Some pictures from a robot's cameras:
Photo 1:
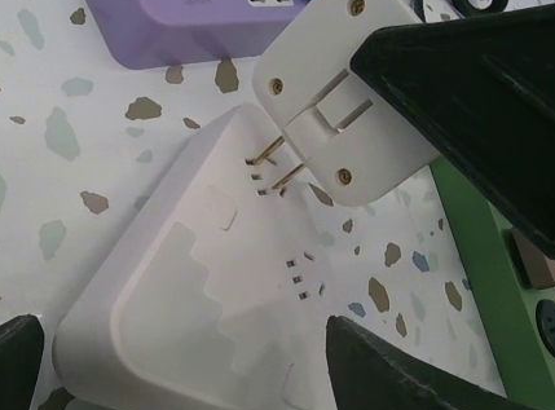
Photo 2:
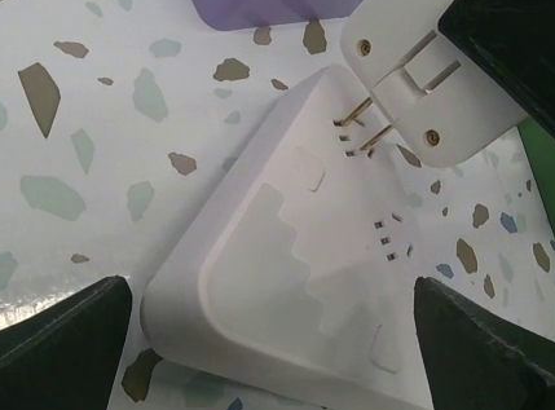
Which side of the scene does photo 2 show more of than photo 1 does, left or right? left
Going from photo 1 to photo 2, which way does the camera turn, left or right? left
